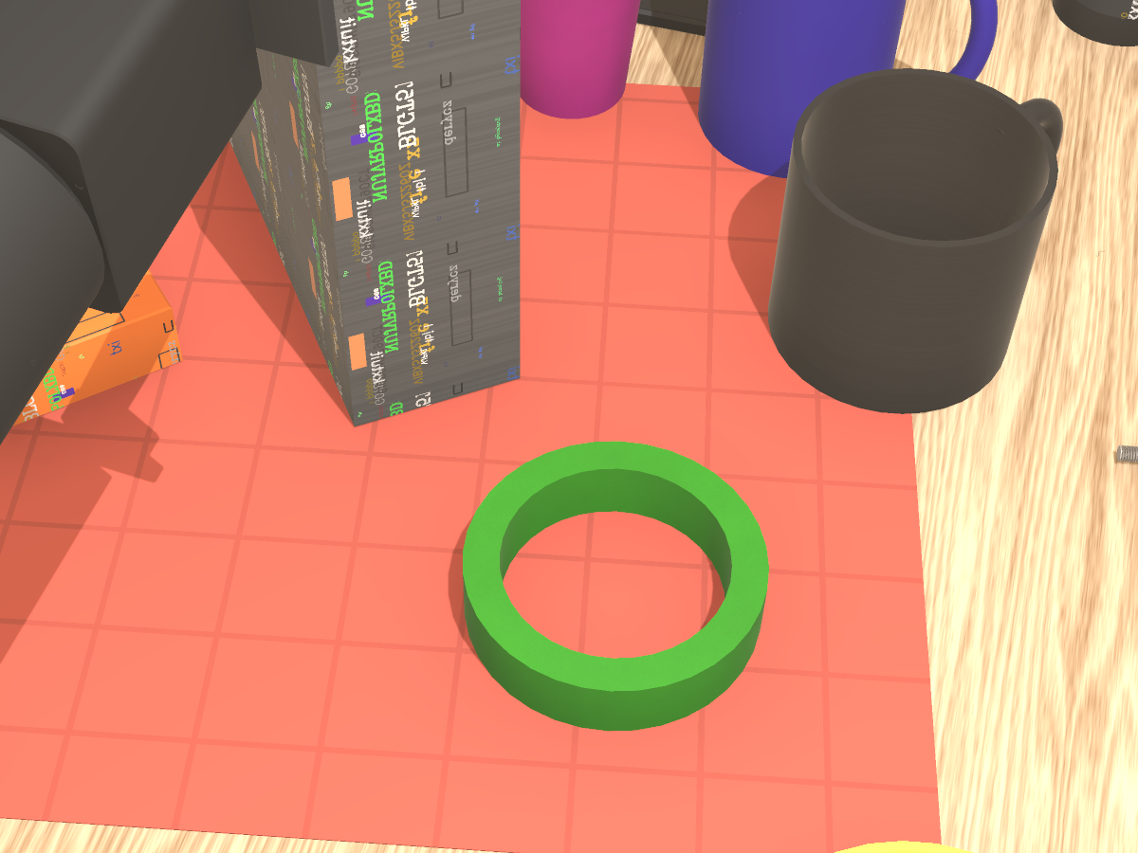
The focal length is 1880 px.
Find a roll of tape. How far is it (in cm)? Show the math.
Pixel: (604, 680)
Endpoints: (464, 586), (767, 586)
Apparent span = 767 - 464 = 303 px
Actual span ≈ 9.8 cm
Depth = focal length · actual span / apparent span = 1880 · 9.8 / 303 = 60.8 cm
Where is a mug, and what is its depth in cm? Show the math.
Pixel: (921, 184)
Endpoints: (887, 412), (938, 71)
Apparent span = √((938 - 887)² + (412 - 71)²) = 345 px
Actual span ≈ 12.4 cm
Depth = focal length · actual span / apparent span = 1880 · 12.4 / 345 = 67.6 cm
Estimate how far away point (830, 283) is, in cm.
65.4
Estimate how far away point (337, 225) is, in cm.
60.1
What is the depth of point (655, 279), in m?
0.729
